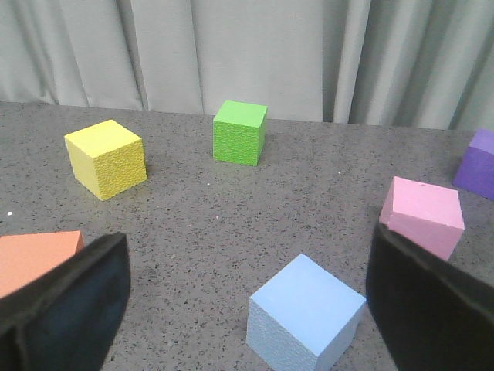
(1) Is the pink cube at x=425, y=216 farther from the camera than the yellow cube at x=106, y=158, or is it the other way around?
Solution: yellow cube
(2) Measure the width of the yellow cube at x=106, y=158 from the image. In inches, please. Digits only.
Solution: 3.5
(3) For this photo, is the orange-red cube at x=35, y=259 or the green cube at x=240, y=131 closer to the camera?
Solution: orange-red cube
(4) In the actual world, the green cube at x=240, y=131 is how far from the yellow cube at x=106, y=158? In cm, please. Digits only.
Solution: 16.2
